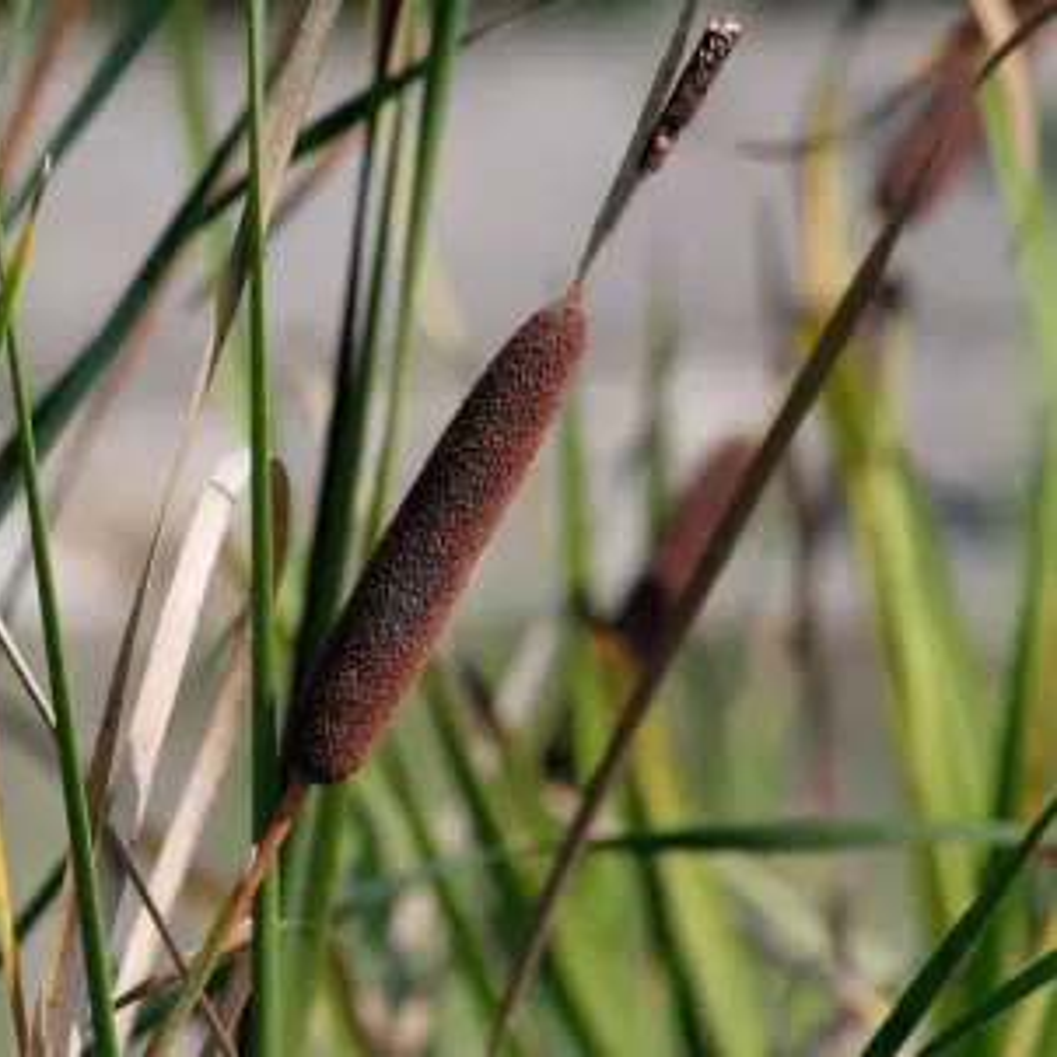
**Does the cattail plant at pixel (460, 495) measure wider than 4 cm across? Answer in JSON.**
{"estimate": false}

**the pale dried grass blade at pixel (187, 820) how wide
I need it in centimeters. A rough figure will do. Answer in JSON.**
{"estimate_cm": 1}

**Distance of the cattail plant at pixel (460, 495) from the lens? I need it in centimeters. A rough figure will do. Answer in JSON.**
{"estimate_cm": 105}

